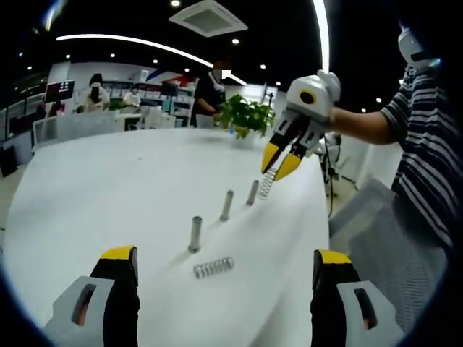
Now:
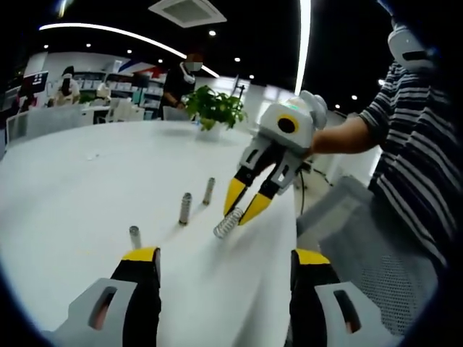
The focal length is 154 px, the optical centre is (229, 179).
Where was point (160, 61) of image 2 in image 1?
[186, 70]
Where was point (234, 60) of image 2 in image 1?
[260, 67]
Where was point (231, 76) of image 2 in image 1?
[259, 84]
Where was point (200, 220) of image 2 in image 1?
[240, 218]
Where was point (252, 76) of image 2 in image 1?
[278, 83]
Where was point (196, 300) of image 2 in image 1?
[241, 286]
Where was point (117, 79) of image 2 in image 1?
[145, 88]
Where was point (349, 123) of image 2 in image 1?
moved
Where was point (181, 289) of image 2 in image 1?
[228, 276]
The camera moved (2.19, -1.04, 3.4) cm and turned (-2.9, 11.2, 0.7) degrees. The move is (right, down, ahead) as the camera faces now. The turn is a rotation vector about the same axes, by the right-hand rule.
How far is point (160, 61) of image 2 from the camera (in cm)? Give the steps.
In image 1: (186, 70)
Lens distortion: too large to triangulate
Depth ≈ 367.5 cm
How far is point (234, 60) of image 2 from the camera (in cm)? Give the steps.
In image 1: (260, 67)
Lens distortion: too large to triangulate
Depth ≈ 362.0 cm
